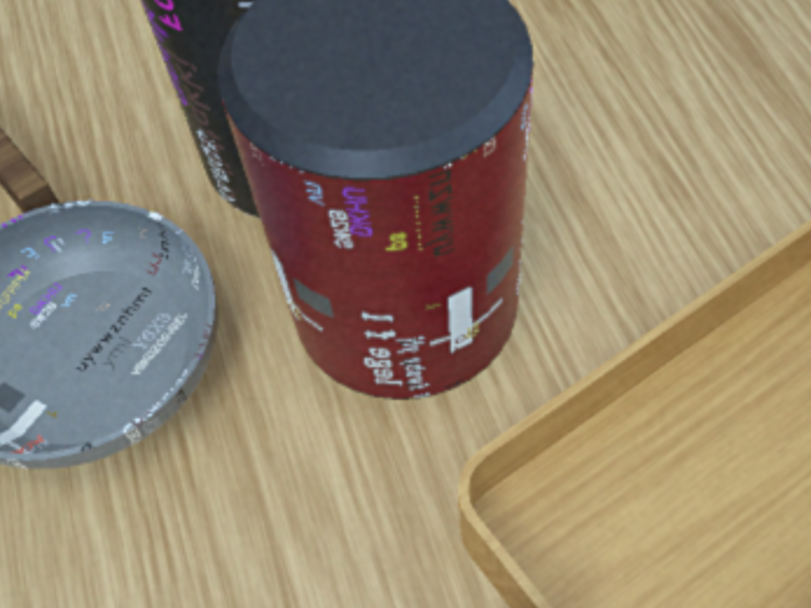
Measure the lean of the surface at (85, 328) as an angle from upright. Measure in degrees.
90 deg.

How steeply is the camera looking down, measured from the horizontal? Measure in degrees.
56 deg.

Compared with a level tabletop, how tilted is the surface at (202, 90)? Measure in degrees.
89 deg.

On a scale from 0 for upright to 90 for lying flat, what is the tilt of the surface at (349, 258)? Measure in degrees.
0 deg.

